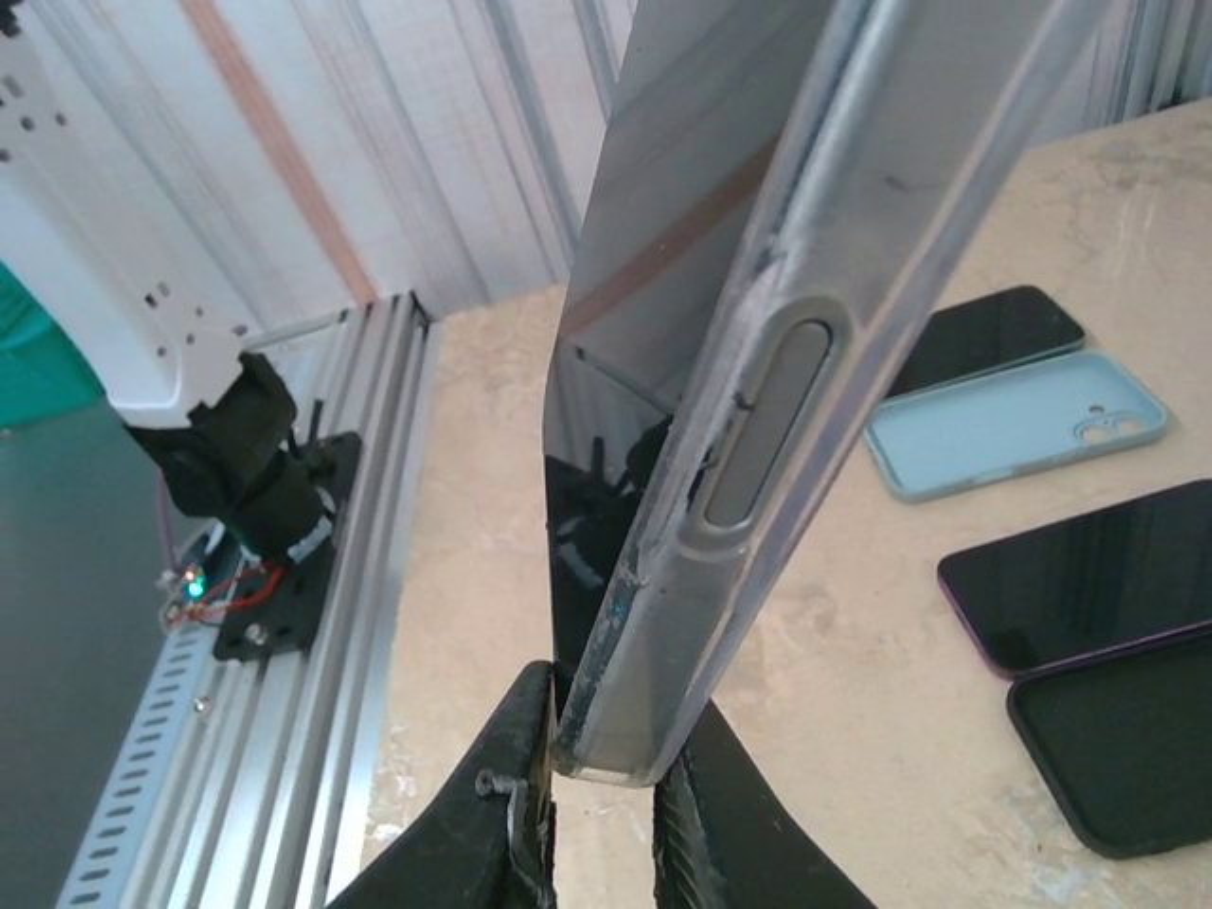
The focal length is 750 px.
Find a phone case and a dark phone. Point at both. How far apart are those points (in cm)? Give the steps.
Phone case: at (1067, 408), depth ~ 42.8 cm
Dark phone: at (1108, 578), depth ~ 35.0 cm
Difference in the image plane ~ 9.0 cm
Depth difference = 42.8 - 35.0 = 7.8 cm
Distance = sqrt(difference in the image plane**2 + depth difference**2) = sqrt(9.0**2 + 7.8**2) = 11.9 cm
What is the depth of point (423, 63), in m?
0.626
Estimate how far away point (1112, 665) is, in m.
0.325
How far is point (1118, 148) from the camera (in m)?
0.603
